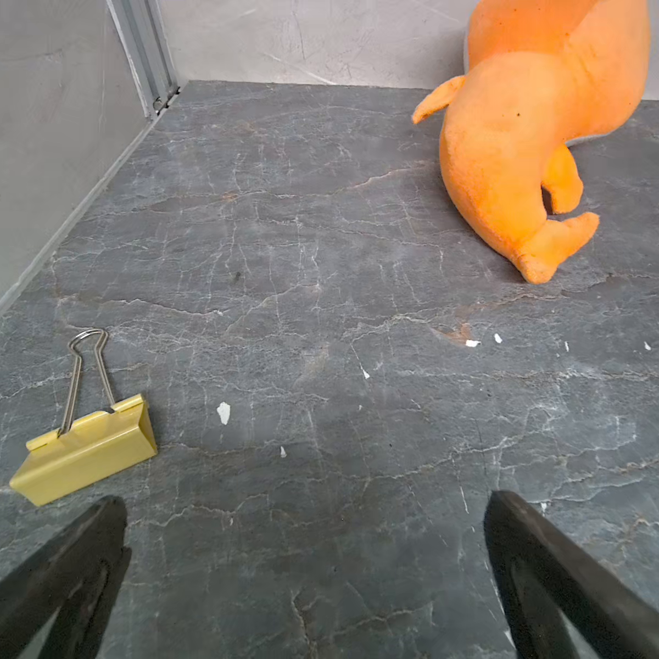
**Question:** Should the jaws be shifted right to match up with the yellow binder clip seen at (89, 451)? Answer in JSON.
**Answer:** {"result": false}

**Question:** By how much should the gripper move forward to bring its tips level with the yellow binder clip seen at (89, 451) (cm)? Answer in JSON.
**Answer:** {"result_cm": 5.0}

